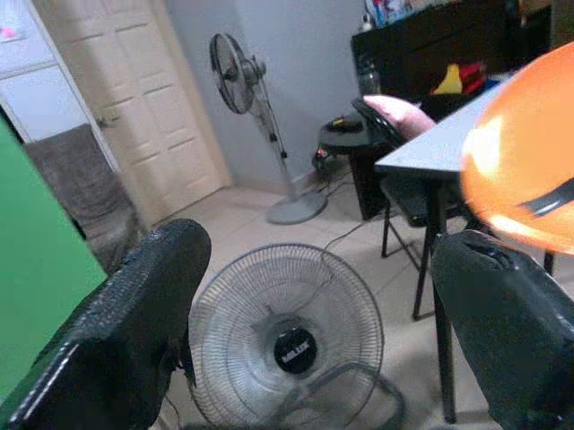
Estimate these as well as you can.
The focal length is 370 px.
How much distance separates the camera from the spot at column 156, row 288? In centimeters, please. Maybe 6.9 centimeters.
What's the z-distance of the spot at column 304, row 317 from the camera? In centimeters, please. Estimated at 80.6 centimeters.
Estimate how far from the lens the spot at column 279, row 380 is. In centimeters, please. 76.1 centimeters, roughly.
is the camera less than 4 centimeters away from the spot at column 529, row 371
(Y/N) N
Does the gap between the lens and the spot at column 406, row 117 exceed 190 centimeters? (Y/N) N
